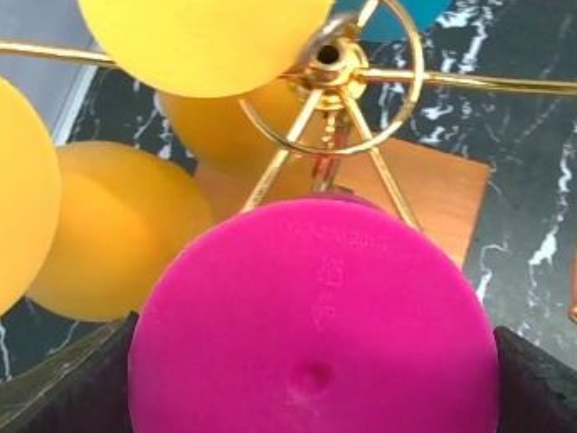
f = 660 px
How far is point (x=256, y=287) from where the picture was taken?
A) 12.7cm B) 24.0cm
Answer: A
Measure how much further back point (x=503, y=187) is relative to point (x=305, y=5).
A) 6.0cm B) 18.0cm C) 31.2cm D) 10.4cm
Answer: C
Estimate the camera's range to point (x=288, y=411).
A) 12.8cm B) 22.6cm
Answer: A
Compute the depth of point (x=416, y=140) in camera coordinates.
A) 29.2cm B) 16.5cm C) 90.5cm D) 51.4cm
Answer: D
Judge whether point (x=9, y=401) lies more than 20cm away from the camera.
A) Yes B) No
Answer: B
Give me the range from the camera to point (x=290, y=349).
A) 12.8cm B) 22.7cm
Answer: A
Could you work out the distance between point (x=290, y=349) and point (x=256, y=287)?
Answer: 1.4cm
